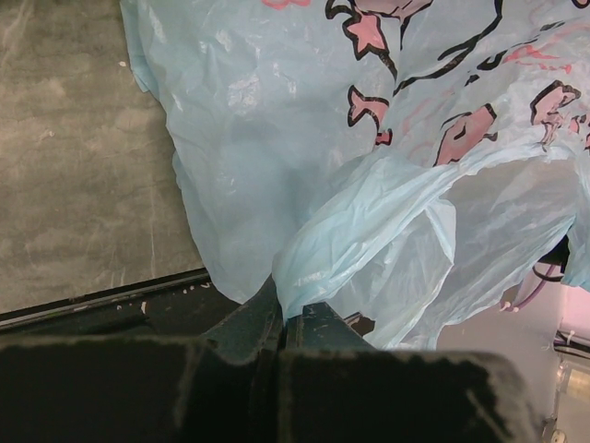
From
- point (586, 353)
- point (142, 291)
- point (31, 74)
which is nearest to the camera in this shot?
point (31, 74)

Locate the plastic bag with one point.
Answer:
[383,138]

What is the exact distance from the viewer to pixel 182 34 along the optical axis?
20.5 centimetres

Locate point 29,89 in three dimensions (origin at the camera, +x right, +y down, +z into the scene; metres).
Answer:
(-0.122, -0.061, 0.186)

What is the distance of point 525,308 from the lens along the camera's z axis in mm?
623

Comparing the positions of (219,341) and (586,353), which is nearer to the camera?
(219,341)

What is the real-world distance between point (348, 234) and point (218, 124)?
122 millimetres

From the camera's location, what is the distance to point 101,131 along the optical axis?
0.207 metres

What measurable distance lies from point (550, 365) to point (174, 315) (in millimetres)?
812

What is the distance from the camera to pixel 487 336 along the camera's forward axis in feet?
1.763

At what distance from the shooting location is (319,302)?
0.102 metres

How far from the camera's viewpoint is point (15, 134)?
0.185 m

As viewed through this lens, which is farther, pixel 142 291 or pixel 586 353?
pixel 586 353

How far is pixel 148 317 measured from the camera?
23.2 centimetres

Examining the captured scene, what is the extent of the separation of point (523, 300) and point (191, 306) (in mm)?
557

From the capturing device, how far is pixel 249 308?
98 mm

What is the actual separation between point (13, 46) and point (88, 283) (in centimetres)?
11.6

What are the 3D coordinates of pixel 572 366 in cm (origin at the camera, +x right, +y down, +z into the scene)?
(57.4, 30.0, 78.7)
